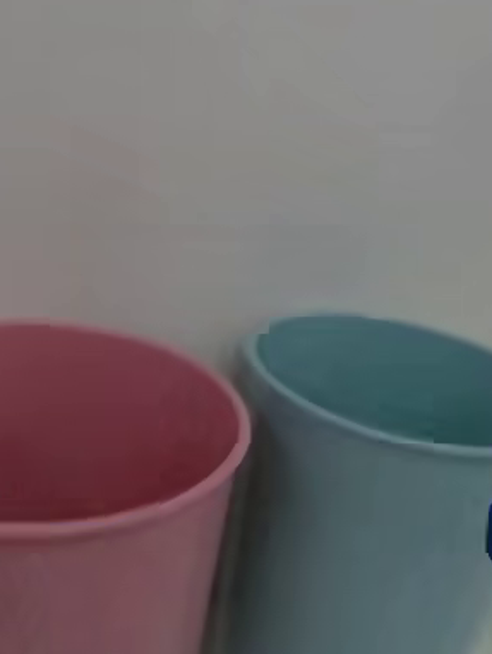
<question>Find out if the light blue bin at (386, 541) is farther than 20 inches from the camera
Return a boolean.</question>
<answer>False</answer>
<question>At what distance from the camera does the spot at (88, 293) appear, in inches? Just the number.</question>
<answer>13.7</answer>
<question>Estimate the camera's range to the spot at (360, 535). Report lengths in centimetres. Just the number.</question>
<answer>30.0</answer>
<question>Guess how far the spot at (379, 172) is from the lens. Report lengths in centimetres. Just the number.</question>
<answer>39.6</answer>
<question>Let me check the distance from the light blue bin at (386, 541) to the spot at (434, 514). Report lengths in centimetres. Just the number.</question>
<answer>2.5</answer>
